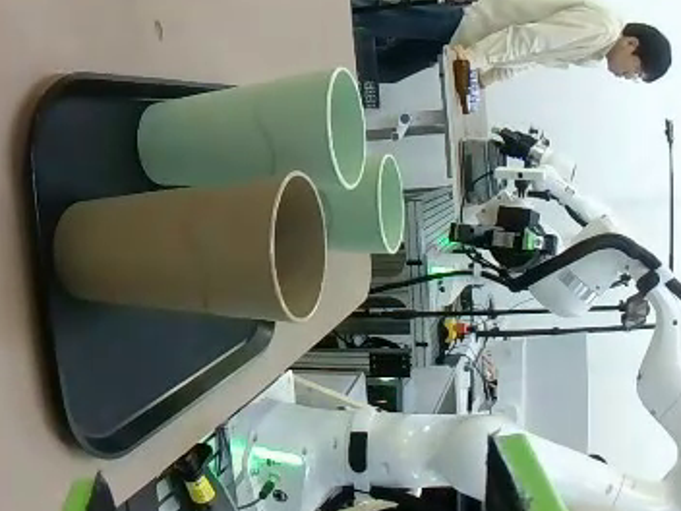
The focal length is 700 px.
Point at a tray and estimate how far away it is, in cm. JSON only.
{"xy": [124, 366], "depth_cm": 49.0}
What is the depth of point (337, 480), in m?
0.95
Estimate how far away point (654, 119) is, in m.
3.15
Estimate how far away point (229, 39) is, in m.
0.68
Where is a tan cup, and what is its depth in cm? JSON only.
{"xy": [233, 250], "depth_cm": 37.1}
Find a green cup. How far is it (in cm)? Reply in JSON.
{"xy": [302, 122], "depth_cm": 45.9}
